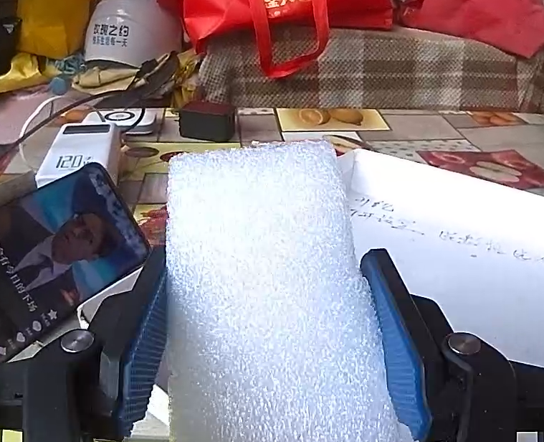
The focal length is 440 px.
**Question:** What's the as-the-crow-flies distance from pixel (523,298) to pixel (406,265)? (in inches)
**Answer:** about 3.6 inches

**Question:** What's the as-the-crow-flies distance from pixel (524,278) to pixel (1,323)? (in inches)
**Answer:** about 13.2 inches

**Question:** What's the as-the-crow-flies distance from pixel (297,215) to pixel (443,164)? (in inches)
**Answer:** about 16.6 inches

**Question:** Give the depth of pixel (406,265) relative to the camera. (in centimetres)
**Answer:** about 30.6 centimetres

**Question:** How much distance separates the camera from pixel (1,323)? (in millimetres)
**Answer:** about 190 millimetres

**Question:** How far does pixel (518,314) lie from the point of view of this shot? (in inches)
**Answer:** about 10.0 inches

